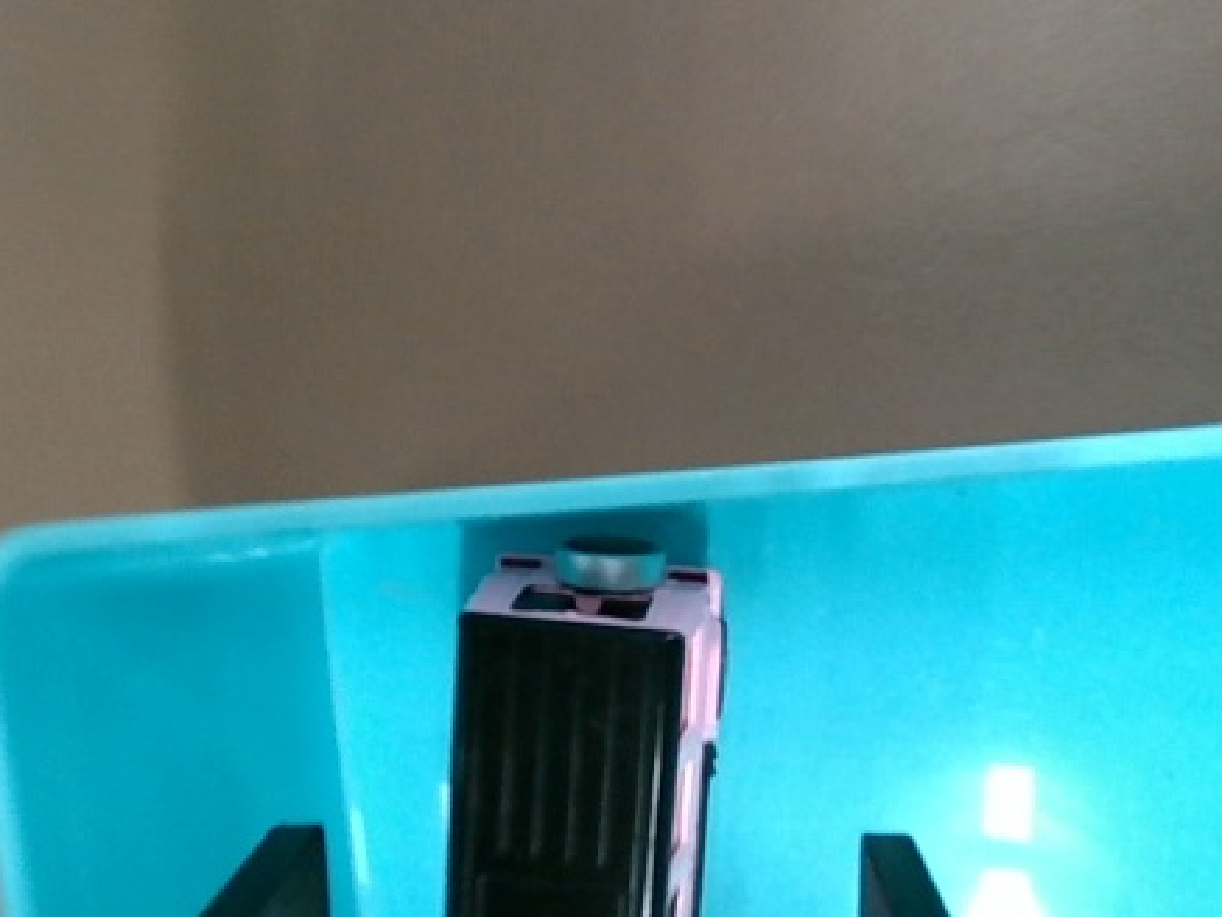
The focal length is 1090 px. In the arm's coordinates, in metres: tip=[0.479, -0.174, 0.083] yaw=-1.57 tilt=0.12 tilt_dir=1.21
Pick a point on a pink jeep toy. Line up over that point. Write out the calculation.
Pink jeep toy: pixel (574, 879)
Spot straight below the gripper: (625, 808)
Offset right in the picture ≈ -0.009 m
Offset up in the picture ≈ -0.013 m
Picture right, in the arm's axes = (cos(yaw), sin(yaw)) = (cos(-1.57), sin(-1.57)) = (0.001, -1.000)
Picture up, in the arm's axes = (-sin(yaw), cos(yaw)) = (1.000, 0.001)
Move = offset right × picture right + offset up × picture up = -0.009 × (0.001, -1.000) + (-0.013) × (1.000, 0.001) = (-0.013, 0.009) m
Target = tip + move = (0.479, -0.174) + (-0.013, 0.009) = (0.466, -0.165) m
Distance to move = √((-0.013)² + 0.009²) = 0.016 m
Lined up before the move (within 0.02 m)? 0.016 < 0.02, so yes
